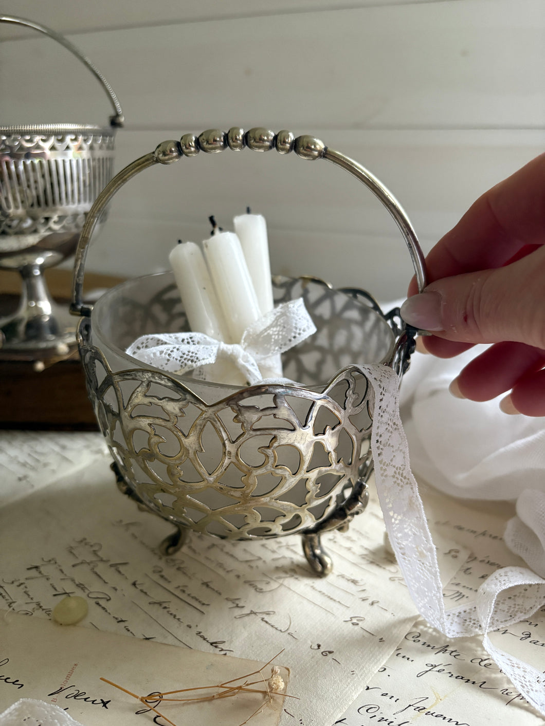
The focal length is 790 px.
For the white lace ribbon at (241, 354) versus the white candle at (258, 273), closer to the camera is the white lace ribbon.
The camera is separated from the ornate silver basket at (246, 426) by 22.4 centimetres.
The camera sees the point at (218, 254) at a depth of 29.0 centimetres.
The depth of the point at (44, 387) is 34.2 centimetres.
